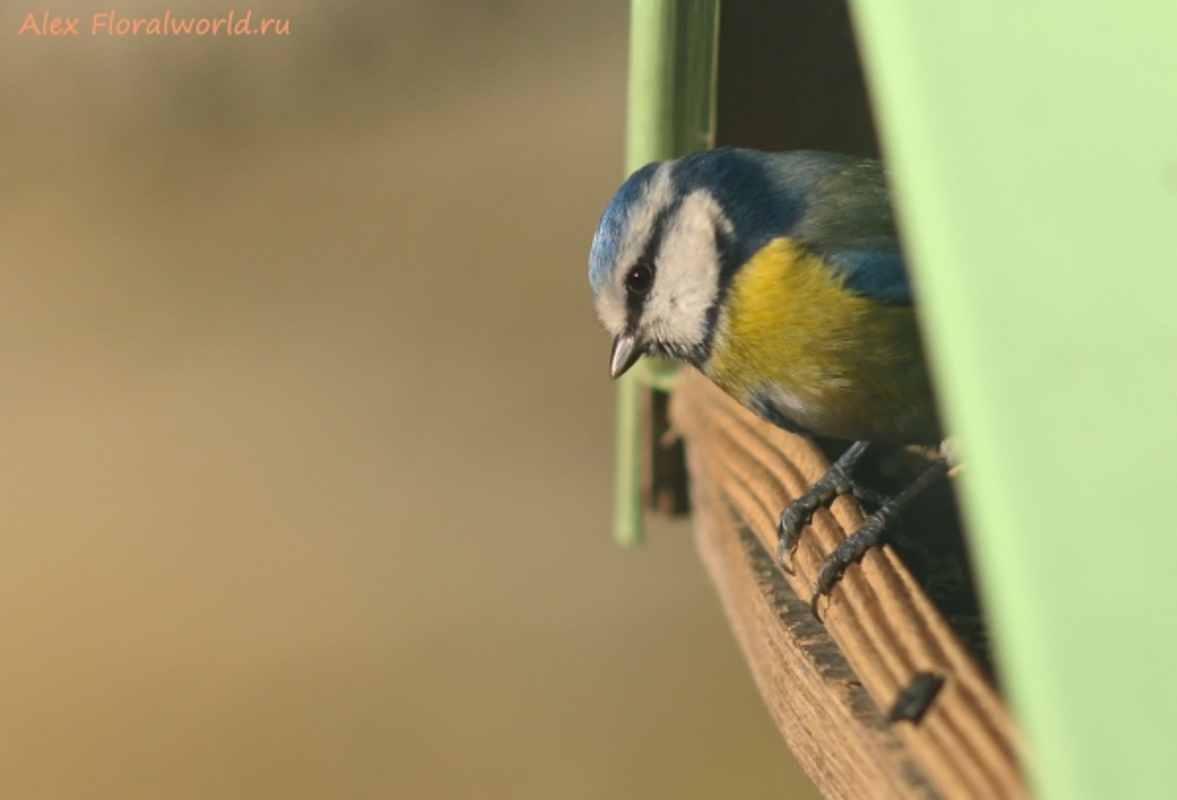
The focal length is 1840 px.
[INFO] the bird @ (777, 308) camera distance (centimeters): 20.4
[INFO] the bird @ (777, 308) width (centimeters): 4.7
